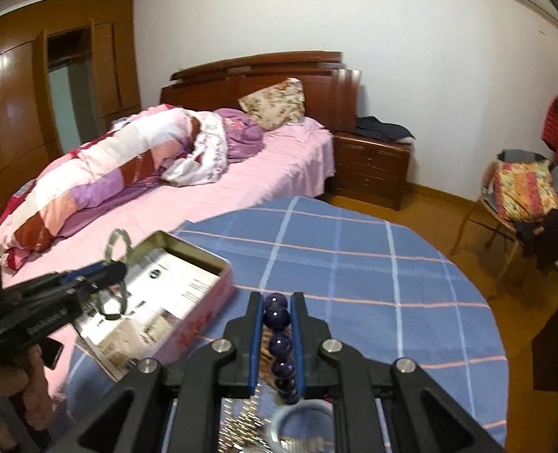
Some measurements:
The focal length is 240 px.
Please determine whether point (180, 168) is closer to the camera than point (339, 93).
yes

Which object, point (415, 117) or point (144, 202), has more distance to the camera?
point (415, 117)

I need to know which is nearer the camera, point (251, 123) or point (410, 211).
point (251, 123)

Estimate the real-world distance between point (415, 117) and point (339, 93). [m] A rough figure will do. Number only.
0.6

Using depth, how far is point (410, 211) from point (144, 202), in m? A rough figure will do. Number only.
1.6

How far into the scene is point (294, 162), counting from the camera, in m? A rough figure will do. Number only.
1.1

